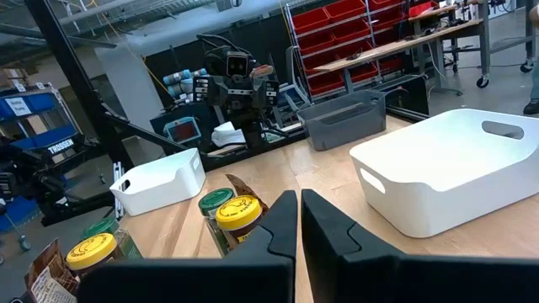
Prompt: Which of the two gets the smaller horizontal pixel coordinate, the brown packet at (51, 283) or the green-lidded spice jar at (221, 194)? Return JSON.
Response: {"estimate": "the brown packet"}

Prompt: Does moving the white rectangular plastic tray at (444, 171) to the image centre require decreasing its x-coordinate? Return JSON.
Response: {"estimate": "yes"}

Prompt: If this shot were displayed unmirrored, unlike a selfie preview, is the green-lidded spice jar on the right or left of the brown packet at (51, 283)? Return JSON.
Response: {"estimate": "right"}

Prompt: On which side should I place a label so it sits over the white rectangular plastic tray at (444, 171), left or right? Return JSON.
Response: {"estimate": "right"}

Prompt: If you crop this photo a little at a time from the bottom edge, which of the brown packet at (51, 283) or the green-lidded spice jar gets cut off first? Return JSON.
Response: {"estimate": "the brown packet"}

